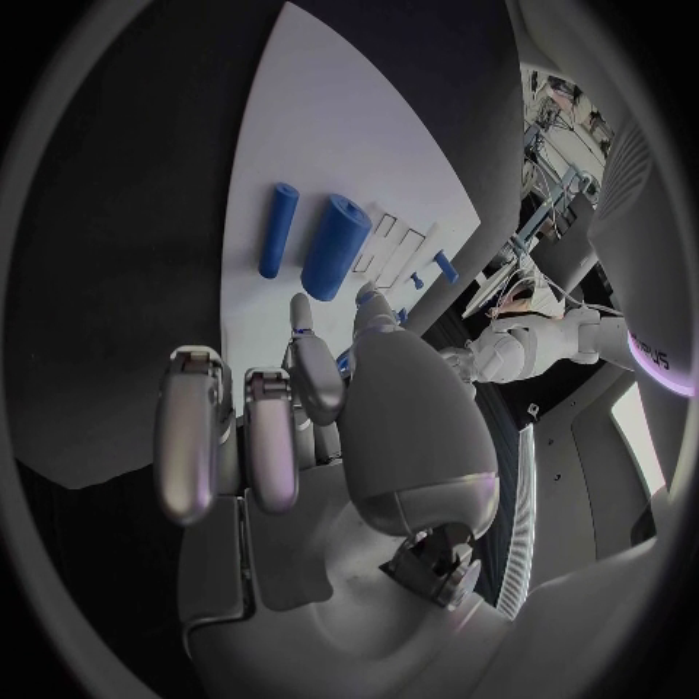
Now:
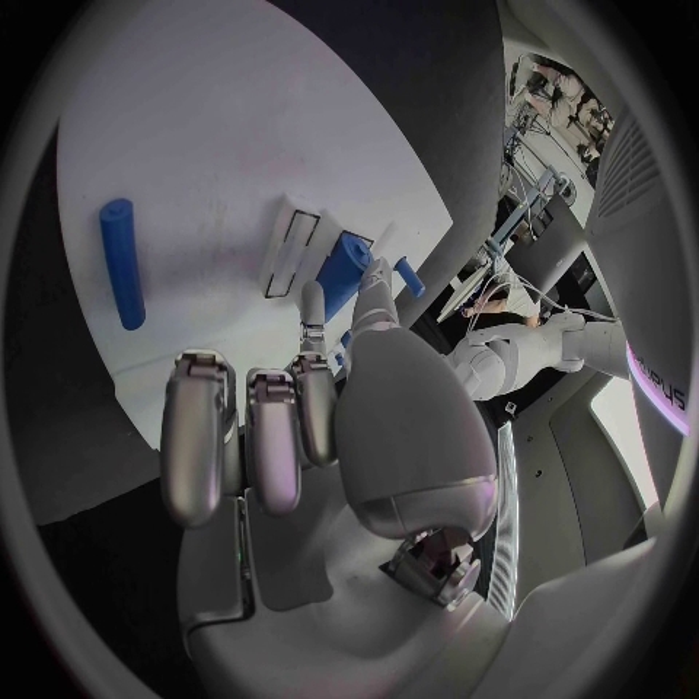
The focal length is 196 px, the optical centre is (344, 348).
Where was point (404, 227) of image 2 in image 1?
[443, 226]
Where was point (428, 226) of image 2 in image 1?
[460, 225]
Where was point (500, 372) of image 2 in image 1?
[520, 356]
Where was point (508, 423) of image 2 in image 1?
[530, 425]
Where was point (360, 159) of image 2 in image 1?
[420, 179]
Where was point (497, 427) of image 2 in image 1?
[518, 428]
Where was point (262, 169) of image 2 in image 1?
[366, 183]
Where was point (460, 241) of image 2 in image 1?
[486, 238]
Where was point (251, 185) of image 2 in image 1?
[358, 192]
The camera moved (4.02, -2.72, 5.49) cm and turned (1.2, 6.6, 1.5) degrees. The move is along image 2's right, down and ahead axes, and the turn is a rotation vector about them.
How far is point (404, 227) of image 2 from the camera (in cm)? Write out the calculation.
Match in image 1: (443, 226)
Lens distortion: too large to triangulate
Depth by eye ≈ 19.6 cm
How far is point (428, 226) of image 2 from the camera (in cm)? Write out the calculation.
Match in image 1: (460, 225)
Lens distortion: too large to triangulate
Depth by eye ≈ 23.0 cm
